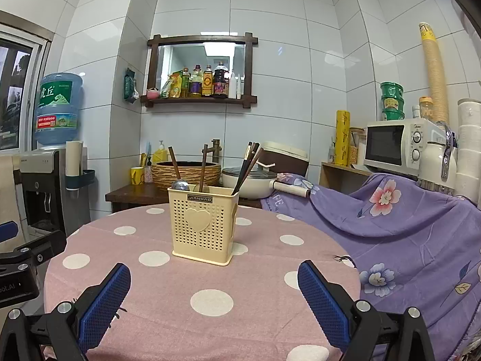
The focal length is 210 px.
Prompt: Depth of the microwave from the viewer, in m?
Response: 0.750

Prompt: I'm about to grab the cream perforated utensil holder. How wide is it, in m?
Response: 0.136

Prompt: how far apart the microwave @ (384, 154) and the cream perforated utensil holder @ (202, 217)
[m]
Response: 0.951

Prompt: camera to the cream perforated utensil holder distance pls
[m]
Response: 0.416

